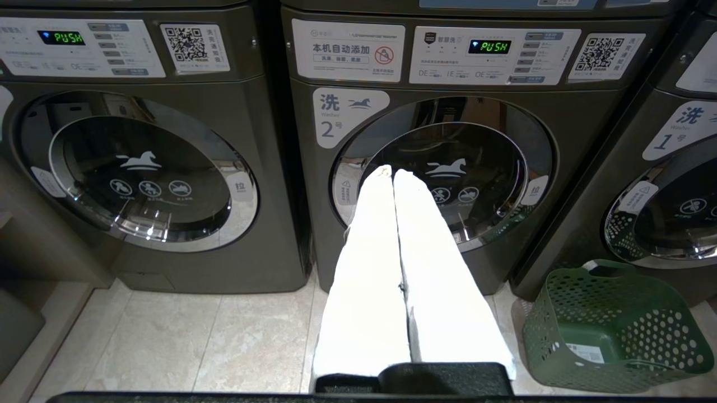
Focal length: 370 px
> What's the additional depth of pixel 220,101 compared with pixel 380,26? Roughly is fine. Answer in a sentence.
The gap is 0.13 metres.
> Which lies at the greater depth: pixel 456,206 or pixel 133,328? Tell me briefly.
Looks like pixel 133,328.
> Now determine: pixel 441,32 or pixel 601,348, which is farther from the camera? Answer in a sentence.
Pixel 601,348 sits farther back.
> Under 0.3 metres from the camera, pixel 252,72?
no
